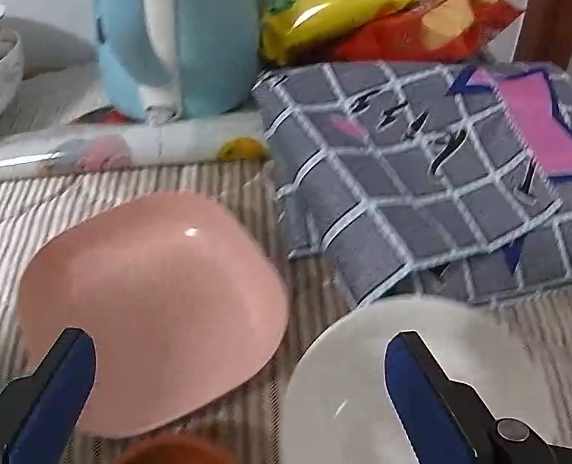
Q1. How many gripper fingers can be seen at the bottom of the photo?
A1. There are two gripper fingers.

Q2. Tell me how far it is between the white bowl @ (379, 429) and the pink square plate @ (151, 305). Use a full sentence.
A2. The distance separating the white bowl @ (379, 429) and the pink square plate @ (151, 305) is roughly 15 cm.

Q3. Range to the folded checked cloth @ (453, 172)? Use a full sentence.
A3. From where the picture was taken, the folded checked cloth @ (453, 172) is about 28 cm away.

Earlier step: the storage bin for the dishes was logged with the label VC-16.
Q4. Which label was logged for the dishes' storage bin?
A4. VC-16

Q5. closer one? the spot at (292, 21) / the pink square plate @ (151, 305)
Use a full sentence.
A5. In the comparison between the spot at (292, 21) and the pink square plate @ (151, 305), the closer to the camera is the pink square plate @ (151, 305).

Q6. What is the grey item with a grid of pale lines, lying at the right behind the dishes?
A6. It is a folded cloth.

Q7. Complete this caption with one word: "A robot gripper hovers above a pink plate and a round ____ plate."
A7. White

